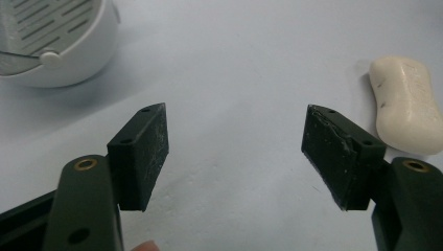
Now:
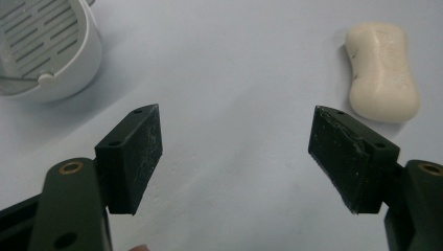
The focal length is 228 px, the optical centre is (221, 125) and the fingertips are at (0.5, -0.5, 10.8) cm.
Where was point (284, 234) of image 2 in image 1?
out of view
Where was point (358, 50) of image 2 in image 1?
[385, 80]
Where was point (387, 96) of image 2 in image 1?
[418, 127]
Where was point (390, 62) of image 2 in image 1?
[419, 94]
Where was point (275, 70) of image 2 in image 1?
[300, 88]
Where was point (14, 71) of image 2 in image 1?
[18, 50]
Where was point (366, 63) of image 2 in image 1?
[394, 92]
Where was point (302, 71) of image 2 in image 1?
[327, 93]
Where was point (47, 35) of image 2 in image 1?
[59, 11]
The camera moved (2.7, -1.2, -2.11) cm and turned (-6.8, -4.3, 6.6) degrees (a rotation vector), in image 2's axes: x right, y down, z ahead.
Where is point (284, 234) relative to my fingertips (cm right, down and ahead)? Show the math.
Same point in image 1: out of view, so can't triangulate
Depth ~ 15.9 cm
Right of the camera = (x - centre x) * depth / focal length = (284 - 221) * 15.9 / 228 = 4.4 cm
Down from the camera = (y - centre y) * depth / focal length = (234 - 125) * 15.9 / 228 = 7.6 cm
Offset = (right, down, depth) - fingertips = (4.4, 7.6, 15.9) - (0.5, -0.5, 10.8) = (3.9, 8.1, 5.1) cm
If I closed now, would that point be between the fingertips? no
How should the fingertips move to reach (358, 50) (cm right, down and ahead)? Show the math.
Same point in image 1: (385, 80)
Lens distortion: small
Without the rotation = (385, 80) rotated by (6.8, 4.3, -6.6) degrees = (411, 26)
Parallax in x = 411 - 358 = 53 px
Pixels from centre = 411 - 221 = 190 px
Depth = (focal length * move right - pixels from centre * move ahead) / parallax = (228 * 2.7 - 190 * (-2.11)) / 53 = (615.6 - (-400.9)) / 53 = 1016.5 / 53 = 19.2 cm
Right of the camera ~ 11.7 cm
Down from the camera ~ -6.4 cm
Offset = (right, down, depth) - fingertips = (11.7, -6.4, 19.2) - (0.5, -0.5, 10.8) = (11.2, -5.9, 8.4) cm
If I closed now, would that point be between the fingertips? no
